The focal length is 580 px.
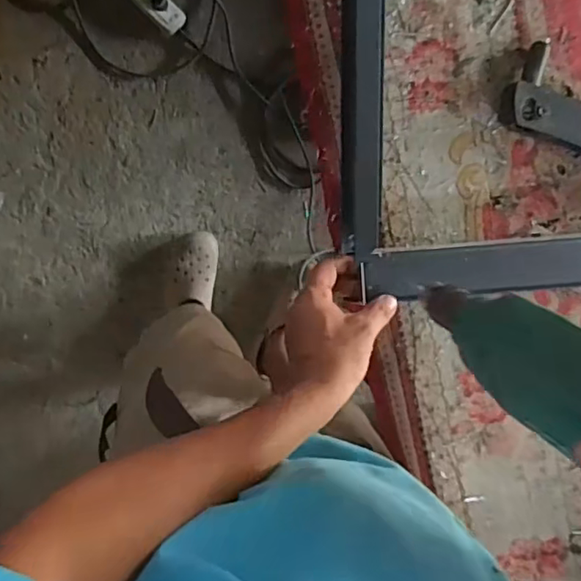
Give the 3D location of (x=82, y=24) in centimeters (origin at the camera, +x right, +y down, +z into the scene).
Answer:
(-42.7, -54.7, 114.5)

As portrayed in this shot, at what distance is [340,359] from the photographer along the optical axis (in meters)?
0.47

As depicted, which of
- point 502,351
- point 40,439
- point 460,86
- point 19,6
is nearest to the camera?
point 502,351

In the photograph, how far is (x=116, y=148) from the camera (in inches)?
47.98

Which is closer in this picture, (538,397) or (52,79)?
(538,397)

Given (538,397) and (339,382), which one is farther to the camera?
(339,382)

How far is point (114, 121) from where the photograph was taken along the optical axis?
1.21 m

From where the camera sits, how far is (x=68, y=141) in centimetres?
119.9

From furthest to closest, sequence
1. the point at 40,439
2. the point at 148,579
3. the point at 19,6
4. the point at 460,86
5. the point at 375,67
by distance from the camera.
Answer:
the point at 40,439 → the point at 19,6 → the point at 460,86 → the point at 375,67 → the point at 148,579

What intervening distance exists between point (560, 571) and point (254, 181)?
0.91m

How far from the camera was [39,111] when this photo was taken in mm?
1178

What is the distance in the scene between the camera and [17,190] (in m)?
1.21

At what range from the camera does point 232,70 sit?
1201 millimetres

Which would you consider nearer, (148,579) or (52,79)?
(148,579)

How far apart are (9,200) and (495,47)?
1.04m

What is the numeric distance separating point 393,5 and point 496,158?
0.17 meters

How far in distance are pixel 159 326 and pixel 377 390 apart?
1.168ft

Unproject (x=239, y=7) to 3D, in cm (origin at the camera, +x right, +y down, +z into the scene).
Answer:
(-10.6, -58.1, 115.5)

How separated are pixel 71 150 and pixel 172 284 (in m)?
0.36

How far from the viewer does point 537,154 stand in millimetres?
555

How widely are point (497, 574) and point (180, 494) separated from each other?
19.8cm

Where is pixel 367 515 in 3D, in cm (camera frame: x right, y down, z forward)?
(4.6, 13.5, 36.2)

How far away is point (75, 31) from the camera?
1.15 meters
